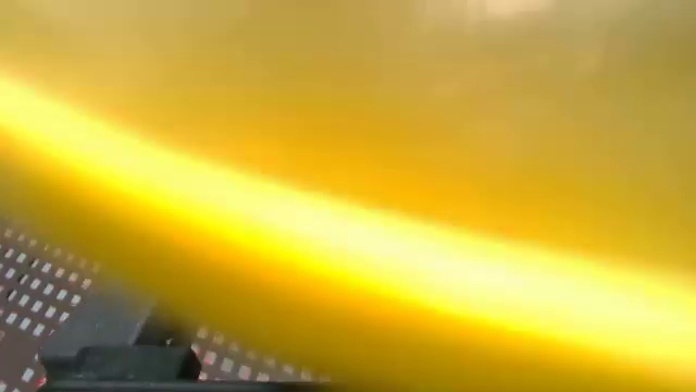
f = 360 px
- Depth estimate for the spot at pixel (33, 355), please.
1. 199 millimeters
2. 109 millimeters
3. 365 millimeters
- 1
